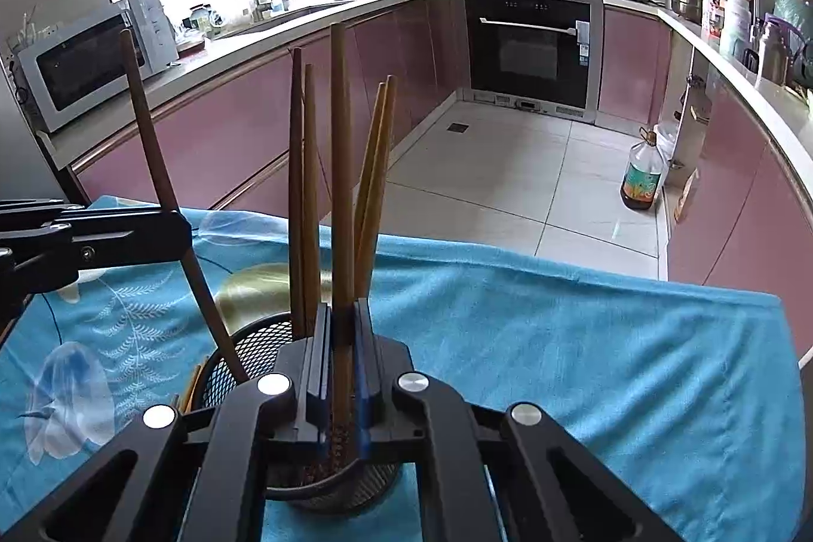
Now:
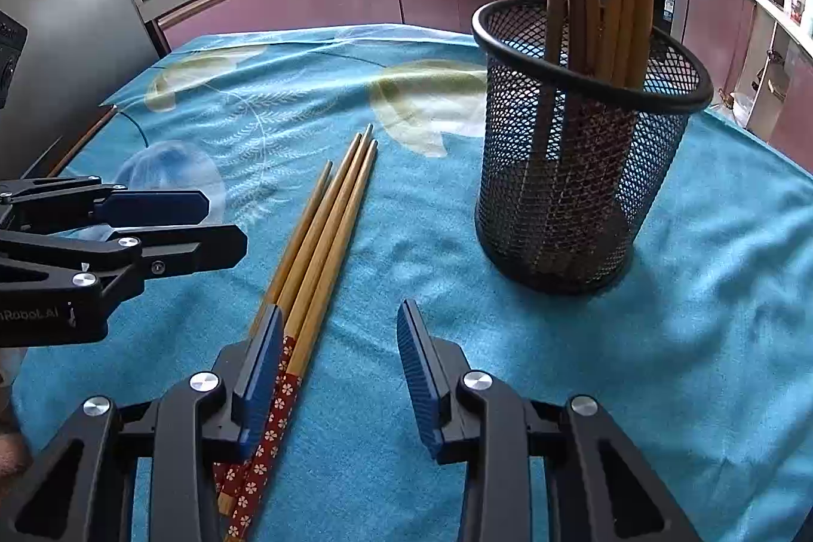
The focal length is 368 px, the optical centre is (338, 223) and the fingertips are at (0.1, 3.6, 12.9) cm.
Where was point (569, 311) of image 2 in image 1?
[330, 528]
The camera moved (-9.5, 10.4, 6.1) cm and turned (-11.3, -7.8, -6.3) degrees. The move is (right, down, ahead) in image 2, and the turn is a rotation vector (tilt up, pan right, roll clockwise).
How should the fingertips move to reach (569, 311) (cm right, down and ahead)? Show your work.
Same point in image 1: (330, 528)
Lens distortion: too large to triangulate
Estimated depth ≈ 12.7 cm
Right of the camera ≈ 9.6 cm
Down from the camera ≈ 3.6 cm
Offset = (right, down, depth) - fingertips = (9.6, 3.6, 12.7) - (0.1, 3.6, 12.9) = (9.5, 0.0, -0.2) cm
Between the fingers? no
